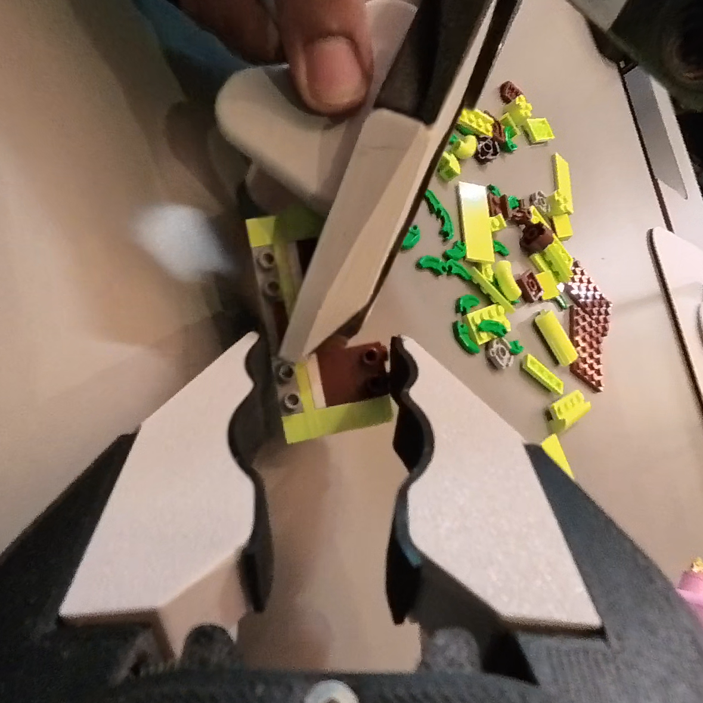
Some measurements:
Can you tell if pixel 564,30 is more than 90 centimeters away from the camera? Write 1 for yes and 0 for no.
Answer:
0
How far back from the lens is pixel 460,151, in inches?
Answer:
Approximately 10.9 inches
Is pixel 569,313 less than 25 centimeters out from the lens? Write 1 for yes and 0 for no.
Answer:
0
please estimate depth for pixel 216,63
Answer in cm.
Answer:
Approximately 18.9 centimeters
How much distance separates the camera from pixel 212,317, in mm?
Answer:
Approximately 154 millimeters
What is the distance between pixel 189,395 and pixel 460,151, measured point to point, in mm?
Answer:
Approximately 231 millimeters
